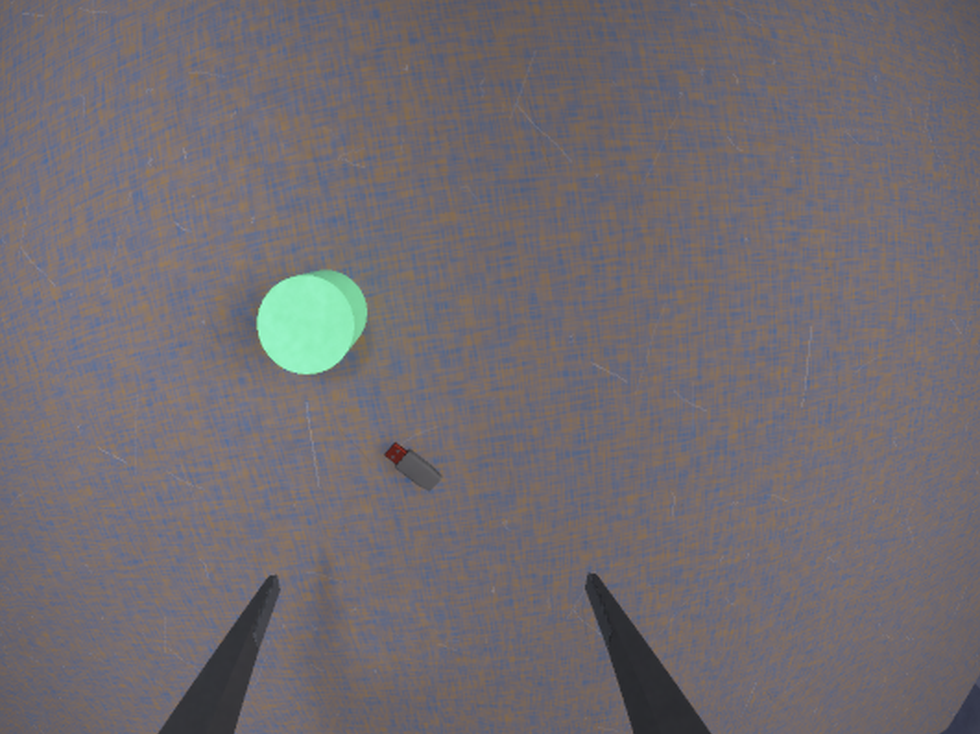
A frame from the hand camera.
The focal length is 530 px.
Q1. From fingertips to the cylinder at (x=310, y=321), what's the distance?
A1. 10cm away.

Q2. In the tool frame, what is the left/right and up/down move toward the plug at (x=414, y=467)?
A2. You'd go 1cm to the left and 1cm up.

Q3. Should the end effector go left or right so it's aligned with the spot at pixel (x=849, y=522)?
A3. Right.

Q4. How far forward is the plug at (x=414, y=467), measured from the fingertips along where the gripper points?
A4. Still 7cm.

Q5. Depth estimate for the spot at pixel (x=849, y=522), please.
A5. I'd say 25cm.

